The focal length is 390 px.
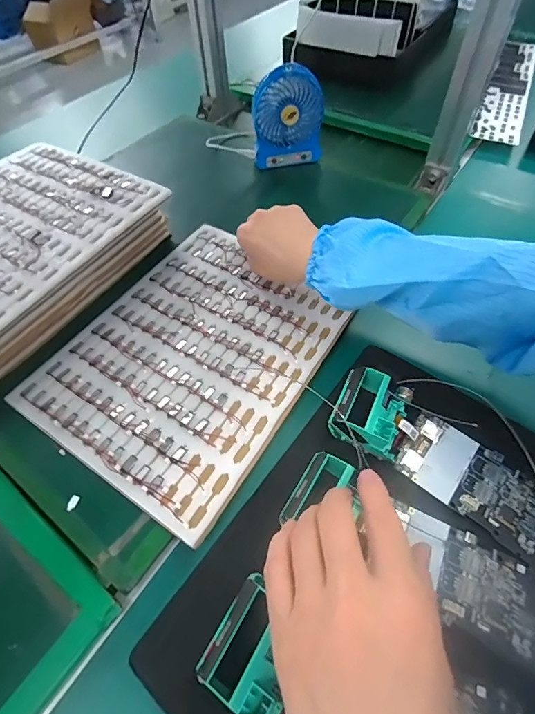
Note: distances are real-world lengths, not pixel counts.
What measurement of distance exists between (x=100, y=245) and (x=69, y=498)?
24.6 cm

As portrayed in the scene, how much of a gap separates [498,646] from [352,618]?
0.610ft

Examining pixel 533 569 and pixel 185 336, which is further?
pixel 185 336

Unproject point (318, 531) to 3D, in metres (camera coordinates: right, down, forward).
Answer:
(0.026, 0.090, 0.208)

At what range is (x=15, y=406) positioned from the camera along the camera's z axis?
376 millimetres

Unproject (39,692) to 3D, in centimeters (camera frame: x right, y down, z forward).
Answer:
(-15.0, 22.0, 26.8)

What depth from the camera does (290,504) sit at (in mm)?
314

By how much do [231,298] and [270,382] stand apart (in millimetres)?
121

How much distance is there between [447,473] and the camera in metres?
0.35

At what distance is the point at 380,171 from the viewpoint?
694mm

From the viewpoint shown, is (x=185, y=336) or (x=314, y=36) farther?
(x=314, y=36)

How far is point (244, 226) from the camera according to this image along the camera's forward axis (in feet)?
1.35

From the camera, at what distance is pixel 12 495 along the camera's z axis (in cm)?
34.2

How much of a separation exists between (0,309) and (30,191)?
183 millimetres

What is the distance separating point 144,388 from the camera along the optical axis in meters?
0.39

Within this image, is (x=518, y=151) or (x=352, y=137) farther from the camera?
(x=352, y=137)

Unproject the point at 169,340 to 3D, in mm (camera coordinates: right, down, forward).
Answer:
(-106, -18, 419)

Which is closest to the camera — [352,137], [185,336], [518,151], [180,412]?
[180,412]

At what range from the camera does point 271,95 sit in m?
0.53

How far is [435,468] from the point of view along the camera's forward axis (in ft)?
1.15

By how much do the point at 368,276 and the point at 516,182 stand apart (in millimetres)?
493

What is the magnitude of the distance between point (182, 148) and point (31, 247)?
1.216 feet

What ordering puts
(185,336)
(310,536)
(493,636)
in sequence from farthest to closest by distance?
(185,336)
(493,636)
(310,536)
